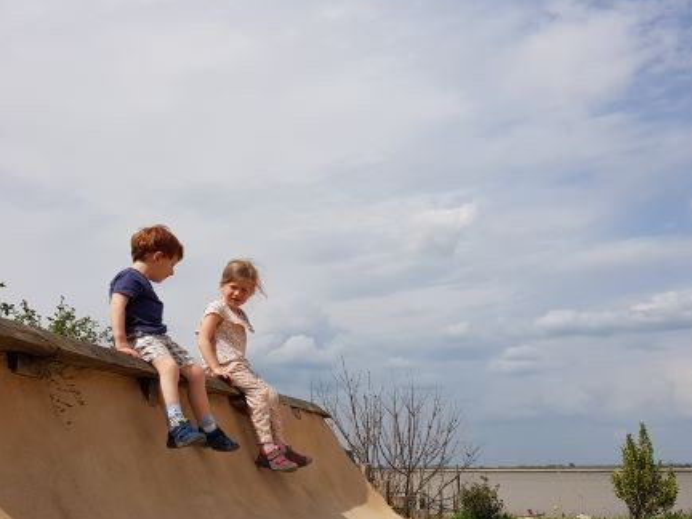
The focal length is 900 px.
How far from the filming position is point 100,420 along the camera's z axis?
13.2 ft

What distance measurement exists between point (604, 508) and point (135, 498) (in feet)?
72.0

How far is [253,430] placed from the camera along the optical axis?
6123 millimetres

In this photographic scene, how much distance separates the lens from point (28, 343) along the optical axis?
10.7 ft

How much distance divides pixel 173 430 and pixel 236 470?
1.30 meters

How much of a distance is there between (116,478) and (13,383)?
758mm

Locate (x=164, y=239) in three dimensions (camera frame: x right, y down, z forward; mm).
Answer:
(-1013, -111, 4993)

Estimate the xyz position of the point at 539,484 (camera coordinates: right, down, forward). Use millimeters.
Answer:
(9012, 10515, 41771)

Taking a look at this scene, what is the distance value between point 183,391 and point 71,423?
1.24 meters

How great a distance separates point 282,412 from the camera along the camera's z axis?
22.7ft

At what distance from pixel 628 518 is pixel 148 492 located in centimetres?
1561

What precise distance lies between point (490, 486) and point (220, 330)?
13.5 meters

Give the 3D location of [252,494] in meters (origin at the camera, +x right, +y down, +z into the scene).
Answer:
(-0.57, 1.42, 5.43)

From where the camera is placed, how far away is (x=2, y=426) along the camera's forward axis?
3.27 metres

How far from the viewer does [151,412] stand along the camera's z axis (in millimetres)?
4621

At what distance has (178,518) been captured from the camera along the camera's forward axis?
4.32 m

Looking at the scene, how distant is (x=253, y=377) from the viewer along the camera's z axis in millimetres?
5899

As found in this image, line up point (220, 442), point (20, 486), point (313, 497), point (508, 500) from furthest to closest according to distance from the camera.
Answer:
point (508, 500), point (313, 497), point (220, 442), point (20, 486)

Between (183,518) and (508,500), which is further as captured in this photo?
(508,500)

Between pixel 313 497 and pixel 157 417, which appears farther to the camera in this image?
pixel 313 497

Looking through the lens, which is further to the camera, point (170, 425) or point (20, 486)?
point (170, 425)

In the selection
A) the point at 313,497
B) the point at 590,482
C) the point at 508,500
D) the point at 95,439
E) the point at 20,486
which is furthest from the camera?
the point at 590,482
